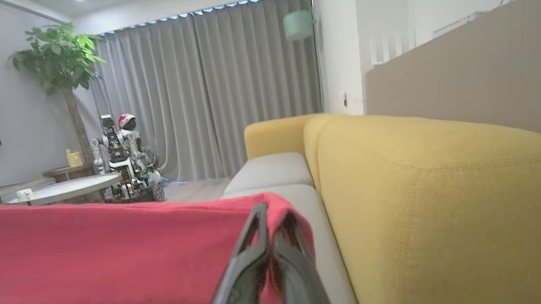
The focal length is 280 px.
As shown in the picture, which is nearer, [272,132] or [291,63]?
[272,132]

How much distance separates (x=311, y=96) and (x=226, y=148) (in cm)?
114.2

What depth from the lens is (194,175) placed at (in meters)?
3.371

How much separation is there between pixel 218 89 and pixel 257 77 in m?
0.472

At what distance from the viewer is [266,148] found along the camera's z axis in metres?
2.464

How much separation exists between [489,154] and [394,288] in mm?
214

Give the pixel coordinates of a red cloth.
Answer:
(78,276)

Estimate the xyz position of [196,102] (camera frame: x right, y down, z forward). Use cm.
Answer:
(-85.7, -56.9, 323.3)

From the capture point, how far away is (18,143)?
228.8 centimetres

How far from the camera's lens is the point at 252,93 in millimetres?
3181

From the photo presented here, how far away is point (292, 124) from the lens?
2337 mm

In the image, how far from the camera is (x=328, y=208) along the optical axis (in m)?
1.087

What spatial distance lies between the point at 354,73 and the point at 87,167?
2477 mm

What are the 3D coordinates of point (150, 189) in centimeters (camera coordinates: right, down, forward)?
(-113.7, 35.9, 260.6)

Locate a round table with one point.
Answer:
(66, 187)

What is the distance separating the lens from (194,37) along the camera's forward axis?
10.208 ft

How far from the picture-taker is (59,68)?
2604 millimetres

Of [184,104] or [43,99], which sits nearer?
[43,99]

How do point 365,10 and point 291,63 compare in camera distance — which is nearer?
point 365,10
